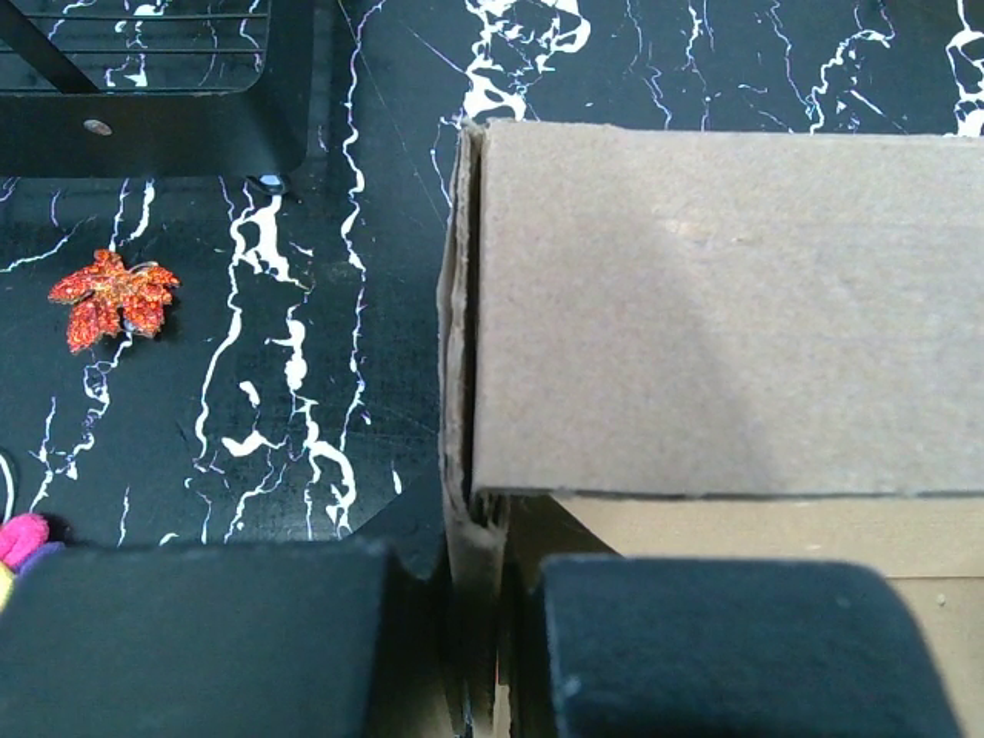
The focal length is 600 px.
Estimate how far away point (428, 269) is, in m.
0.249
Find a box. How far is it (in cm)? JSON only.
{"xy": [712, 337], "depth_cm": 6.4}
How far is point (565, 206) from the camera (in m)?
0.074
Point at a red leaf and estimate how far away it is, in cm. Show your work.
Position in the image: (103, 288)
Endpoints: (74, 304), (178, 281)
Apparent size = √((178 - 74)² + (304 - 281)²) = 107 px
Actual size ≈ 4.0 cm
Distance from the camera = focal length × actual size / apparent size = 600 × 4.0 / 107 = 22.4 cm
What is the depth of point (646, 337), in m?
0.064
